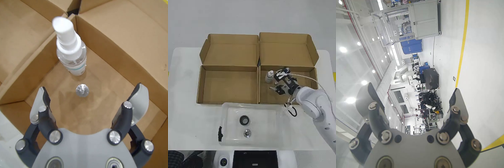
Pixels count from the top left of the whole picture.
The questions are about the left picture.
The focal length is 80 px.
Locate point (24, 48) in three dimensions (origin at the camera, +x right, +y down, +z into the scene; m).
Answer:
(-0.155, -0.090, 0.204)

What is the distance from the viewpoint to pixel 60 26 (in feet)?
0.197

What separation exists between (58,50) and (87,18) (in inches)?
3.92

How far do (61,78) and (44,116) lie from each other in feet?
0.428

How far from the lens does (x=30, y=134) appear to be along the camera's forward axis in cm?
7.7

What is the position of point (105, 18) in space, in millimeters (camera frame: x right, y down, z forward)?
(42, -129, 147)

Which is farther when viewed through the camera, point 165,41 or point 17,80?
point 165,41

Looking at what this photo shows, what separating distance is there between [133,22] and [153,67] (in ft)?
0.393

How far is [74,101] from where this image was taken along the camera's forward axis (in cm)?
19.6

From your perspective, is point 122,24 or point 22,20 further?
point 22,20

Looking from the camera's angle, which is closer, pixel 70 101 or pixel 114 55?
pixel 114 55

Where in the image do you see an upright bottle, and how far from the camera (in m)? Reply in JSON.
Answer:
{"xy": [71, 52], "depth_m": 0.086}

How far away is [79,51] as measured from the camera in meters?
0.093

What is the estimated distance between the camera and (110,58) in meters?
0.174

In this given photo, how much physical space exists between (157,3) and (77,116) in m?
0.394

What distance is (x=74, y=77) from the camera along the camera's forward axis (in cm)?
19.8

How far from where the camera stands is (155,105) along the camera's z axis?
0.192m

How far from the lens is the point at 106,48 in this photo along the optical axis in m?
0.157
